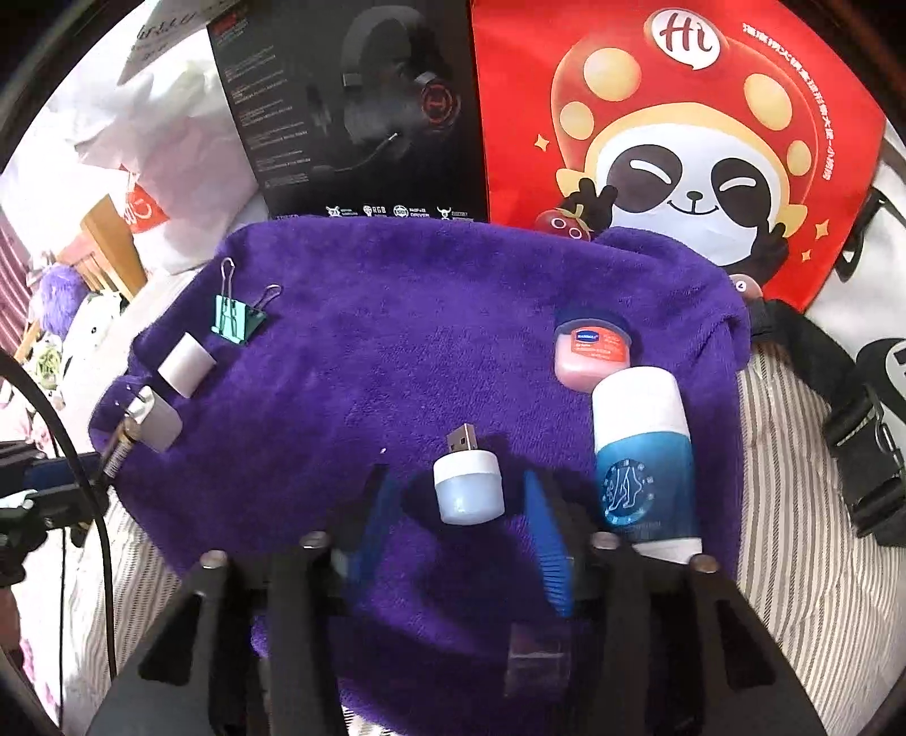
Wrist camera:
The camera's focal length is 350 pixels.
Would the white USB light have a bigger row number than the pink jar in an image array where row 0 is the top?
yes
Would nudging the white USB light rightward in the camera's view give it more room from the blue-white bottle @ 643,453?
no
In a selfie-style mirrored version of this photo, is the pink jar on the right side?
no
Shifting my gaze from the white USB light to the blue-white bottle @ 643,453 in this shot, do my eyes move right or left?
right
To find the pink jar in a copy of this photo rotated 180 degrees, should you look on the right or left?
left
